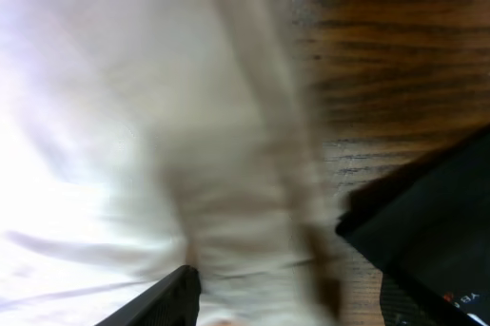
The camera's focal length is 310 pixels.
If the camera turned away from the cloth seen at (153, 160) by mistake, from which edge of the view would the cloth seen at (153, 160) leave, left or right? left
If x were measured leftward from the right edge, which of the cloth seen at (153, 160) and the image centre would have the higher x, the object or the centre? the object
